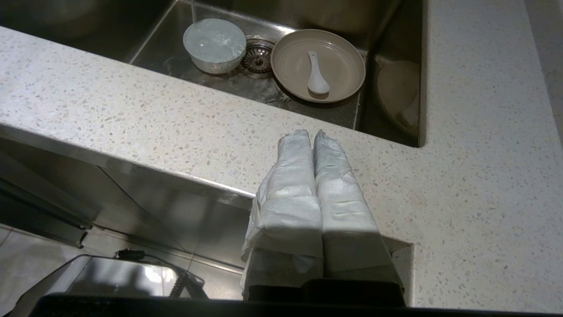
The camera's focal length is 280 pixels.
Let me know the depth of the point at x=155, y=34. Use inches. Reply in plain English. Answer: Around 24.7 inches.
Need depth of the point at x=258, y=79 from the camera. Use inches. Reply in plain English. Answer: It's 23.7 inches away.
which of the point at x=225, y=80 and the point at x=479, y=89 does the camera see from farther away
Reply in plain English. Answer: Looks like the point at x=225, y=80.
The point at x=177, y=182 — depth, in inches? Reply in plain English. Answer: About 10.5 inches.
